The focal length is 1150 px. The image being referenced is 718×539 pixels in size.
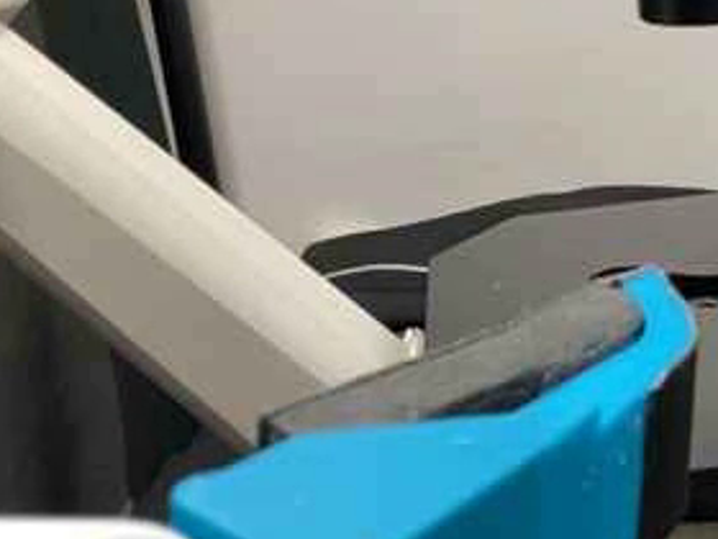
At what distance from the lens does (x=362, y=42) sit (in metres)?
1.121

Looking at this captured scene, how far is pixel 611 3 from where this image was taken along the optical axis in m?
1.069

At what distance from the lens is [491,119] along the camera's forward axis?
1.126m

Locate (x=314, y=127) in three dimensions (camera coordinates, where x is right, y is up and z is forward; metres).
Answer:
(-0.045, 0.142, 1.159)

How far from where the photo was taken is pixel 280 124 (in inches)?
45.80

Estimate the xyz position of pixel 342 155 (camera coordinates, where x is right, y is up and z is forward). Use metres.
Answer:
(-0.017, 0.114, 1.163)

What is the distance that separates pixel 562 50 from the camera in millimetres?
1091

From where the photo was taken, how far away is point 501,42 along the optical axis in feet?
3.608

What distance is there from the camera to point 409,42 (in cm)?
111.4

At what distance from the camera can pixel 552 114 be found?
1114 mm

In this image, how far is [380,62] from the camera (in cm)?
112.5
